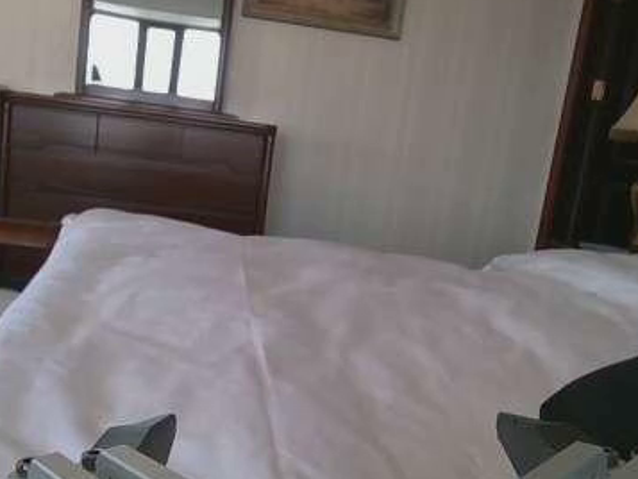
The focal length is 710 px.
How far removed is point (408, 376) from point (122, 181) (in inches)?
97.19

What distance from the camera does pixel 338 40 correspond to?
3565 millimetres

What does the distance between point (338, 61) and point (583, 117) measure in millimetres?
1314

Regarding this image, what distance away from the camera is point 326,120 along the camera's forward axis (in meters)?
3.618

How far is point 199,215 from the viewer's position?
310.6cm

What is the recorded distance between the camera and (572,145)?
3.751 meters

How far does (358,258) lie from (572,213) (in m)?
2.646

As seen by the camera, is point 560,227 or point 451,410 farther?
point 560,227

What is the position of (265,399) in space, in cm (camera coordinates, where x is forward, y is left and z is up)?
(61.9, 4.7, -14.2)

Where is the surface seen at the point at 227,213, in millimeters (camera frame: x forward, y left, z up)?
(3119, 403, 112)

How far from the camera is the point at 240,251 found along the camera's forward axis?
1329 mm

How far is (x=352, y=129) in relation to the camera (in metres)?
3.650

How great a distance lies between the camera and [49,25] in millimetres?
3313

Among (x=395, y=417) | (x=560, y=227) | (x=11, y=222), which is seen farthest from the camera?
(x=560, y=227)

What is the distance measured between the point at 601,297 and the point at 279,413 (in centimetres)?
107.3

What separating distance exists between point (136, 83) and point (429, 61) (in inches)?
58.22

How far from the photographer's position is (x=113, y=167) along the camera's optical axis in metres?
3.003

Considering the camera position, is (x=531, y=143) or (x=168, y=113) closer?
(x=168, y=113)

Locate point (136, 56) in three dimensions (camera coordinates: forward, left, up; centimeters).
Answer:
(338.0, 87.3, 87.5)

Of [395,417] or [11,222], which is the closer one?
[395,417]

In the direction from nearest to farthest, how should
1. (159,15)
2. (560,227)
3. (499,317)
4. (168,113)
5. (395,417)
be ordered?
(395,417), (499,317), (168,113), (159,15), (560,227)

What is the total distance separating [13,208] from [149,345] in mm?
2489

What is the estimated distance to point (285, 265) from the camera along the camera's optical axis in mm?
1258
